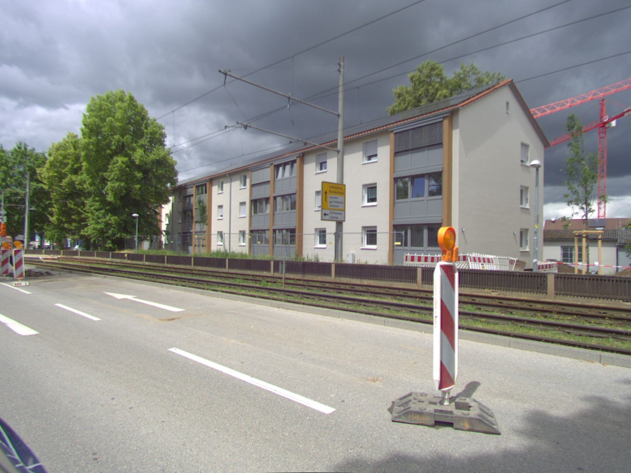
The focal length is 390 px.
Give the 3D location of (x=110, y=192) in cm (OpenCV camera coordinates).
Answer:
(-2027, -418, 3886)

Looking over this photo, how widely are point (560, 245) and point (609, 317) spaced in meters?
37.0

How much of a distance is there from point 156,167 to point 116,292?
3400cm

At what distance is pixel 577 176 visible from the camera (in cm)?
1284

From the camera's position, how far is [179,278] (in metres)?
19.0

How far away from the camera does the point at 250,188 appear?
34.6 metres

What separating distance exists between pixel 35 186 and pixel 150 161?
23.1 meters

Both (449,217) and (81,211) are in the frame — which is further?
(81,211)

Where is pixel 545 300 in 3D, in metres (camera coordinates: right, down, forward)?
(5.83, 1.60, 10.03)

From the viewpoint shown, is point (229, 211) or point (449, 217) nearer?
point (449, 217)

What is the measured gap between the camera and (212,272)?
893 inches

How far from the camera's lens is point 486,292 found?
1195 centimetres

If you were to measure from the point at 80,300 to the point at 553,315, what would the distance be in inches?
456

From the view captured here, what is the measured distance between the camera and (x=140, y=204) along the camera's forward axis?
47.4 m

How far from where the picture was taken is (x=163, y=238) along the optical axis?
53185 millimetres

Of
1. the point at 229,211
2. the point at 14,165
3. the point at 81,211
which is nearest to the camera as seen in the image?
the point at 229,211

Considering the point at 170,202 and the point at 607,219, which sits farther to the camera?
the point at 607,219

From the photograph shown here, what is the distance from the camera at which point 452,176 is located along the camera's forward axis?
65.0ft

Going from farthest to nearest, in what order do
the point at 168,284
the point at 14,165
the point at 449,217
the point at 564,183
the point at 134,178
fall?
1. the point at 14,165
2. the point at 134,178
3. the point at 449,217
4. the point at 168,284
5. the point at 564,183

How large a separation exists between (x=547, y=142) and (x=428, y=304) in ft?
70.9

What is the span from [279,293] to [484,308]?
19.5ft

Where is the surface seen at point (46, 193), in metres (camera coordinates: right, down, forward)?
(-37.14, -5.75, 54.15)

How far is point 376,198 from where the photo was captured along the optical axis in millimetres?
23628
